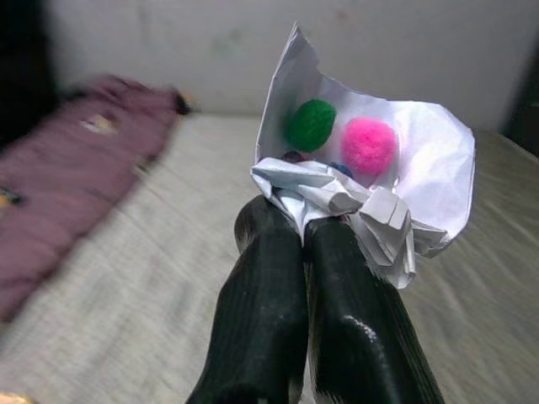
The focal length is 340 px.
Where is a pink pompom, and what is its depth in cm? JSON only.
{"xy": [369, 144], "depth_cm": 13.1}
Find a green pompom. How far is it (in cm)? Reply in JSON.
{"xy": [310, 124], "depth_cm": 12.2}
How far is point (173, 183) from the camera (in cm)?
91.3
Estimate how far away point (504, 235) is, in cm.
79.6
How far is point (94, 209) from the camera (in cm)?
77.3
